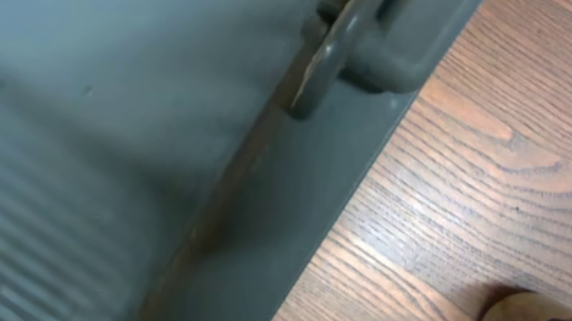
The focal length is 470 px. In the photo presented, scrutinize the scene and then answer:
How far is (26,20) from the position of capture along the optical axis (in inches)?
12.16

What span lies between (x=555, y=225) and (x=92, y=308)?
32.5cm

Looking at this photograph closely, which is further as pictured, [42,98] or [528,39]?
[528,39]

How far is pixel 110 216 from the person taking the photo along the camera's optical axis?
0.311 meters

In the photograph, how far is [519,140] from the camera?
333 mm

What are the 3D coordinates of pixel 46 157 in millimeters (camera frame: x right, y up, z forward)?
(-164, 2, 310)

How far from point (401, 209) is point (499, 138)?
0.270 feet

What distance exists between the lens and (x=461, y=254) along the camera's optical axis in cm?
33.3

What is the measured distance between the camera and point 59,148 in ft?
1.017

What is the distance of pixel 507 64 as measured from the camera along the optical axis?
33.4 cm

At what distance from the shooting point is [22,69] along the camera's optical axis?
30.9 cm

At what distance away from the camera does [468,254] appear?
33.3cm

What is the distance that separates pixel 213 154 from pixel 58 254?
0.129 meters

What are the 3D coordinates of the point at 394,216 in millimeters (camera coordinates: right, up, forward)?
(75, -40, 334)

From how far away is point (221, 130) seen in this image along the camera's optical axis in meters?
0.310

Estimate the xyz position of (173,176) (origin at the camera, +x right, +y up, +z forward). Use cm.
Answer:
(-7.6, -1.1, 31.0)

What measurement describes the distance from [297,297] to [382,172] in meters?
0.108

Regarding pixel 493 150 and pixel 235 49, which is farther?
pixel 493 150

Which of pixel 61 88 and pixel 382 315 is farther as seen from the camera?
pixel 382 315

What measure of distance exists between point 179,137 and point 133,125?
0.106 feet

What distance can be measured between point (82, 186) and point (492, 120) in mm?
285
